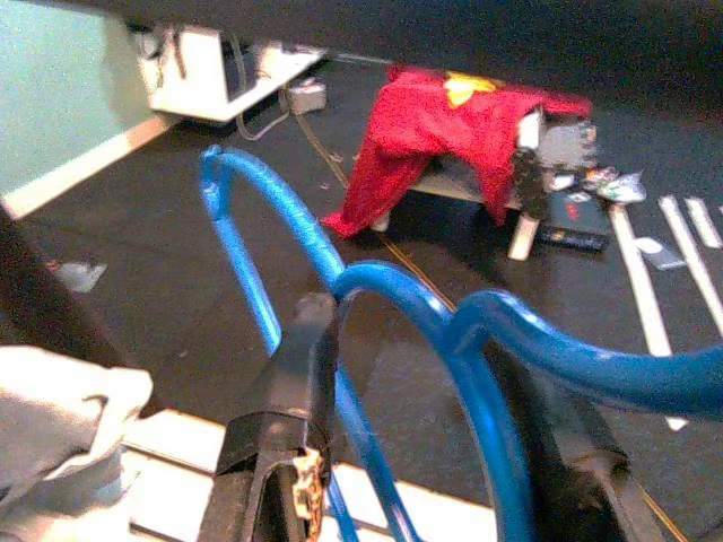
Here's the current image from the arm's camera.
Input: how far behind point 551,466, depth-wise, is point 627,208 (metres)?
Output: 1.510 meters more distance.
Input: Depth reading at point 537,392 (metres)?
Output: Around 0.070 meters.
Input: How far is point 537,392 away from point 627,208 (metres)?
Output: Somewhere around 1.763 meters.
Input: What depth does the camera see point 526,422 at (metres)?
Output: Roughly 0.068 meters from the viewpoint.
Input: distance camera point 327,43
Measure in metres.
Output: Somewhere near 0.076 meters.
Input: Measure point 583,28 to point 327,43, straight line. Measure in metres.
Output: Straight line: 0.039 meters.
Input: So how far is point 551,466 from point 584,416 (metres)?
Output: roughly 0.009 meters
Input: Find the depth of point 583,28. Measure in metres.
Output: The depth is 0.062 meters.
